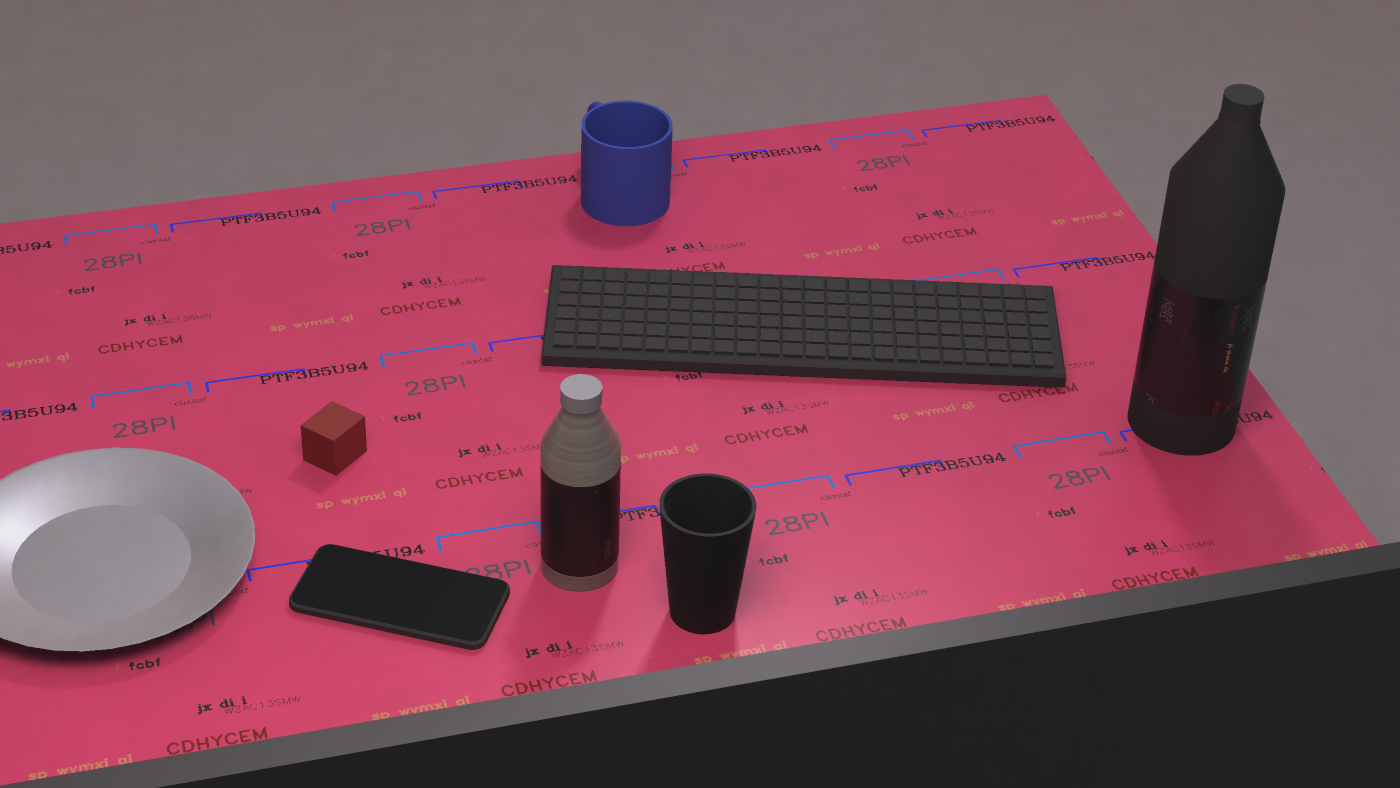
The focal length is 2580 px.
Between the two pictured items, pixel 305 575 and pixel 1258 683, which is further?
pixel 305 575

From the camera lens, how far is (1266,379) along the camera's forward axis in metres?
3.699

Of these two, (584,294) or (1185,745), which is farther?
(584,294)

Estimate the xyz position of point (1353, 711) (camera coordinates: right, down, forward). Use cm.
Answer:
(37.9, 18.4, 149.5)

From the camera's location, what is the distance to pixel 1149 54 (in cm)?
442.1

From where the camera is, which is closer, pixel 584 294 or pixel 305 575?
pixel 305 575

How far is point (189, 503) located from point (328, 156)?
216.8cm

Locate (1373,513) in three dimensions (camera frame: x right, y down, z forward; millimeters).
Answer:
(907, 161, 3471)

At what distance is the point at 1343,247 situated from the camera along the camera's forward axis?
13.039 ft

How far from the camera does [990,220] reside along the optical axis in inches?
91.75

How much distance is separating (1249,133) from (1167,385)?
0.740ft

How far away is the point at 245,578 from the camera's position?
1916 millimetres

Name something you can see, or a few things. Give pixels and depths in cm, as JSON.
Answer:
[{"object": "plate", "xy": [116, 547], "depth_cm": 193.2}, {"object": "block", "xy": [333, 438], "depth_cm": 199.4}]

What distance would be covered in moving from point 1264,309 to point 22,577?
2368mm

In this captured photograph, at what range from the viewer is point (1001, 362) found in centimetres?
213.3

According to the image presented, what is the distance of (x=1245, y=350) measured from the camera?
2.024 meters

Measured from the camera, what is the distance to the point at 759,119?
420.8 centimetres

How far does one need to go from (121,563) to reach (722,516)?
45.0 cm
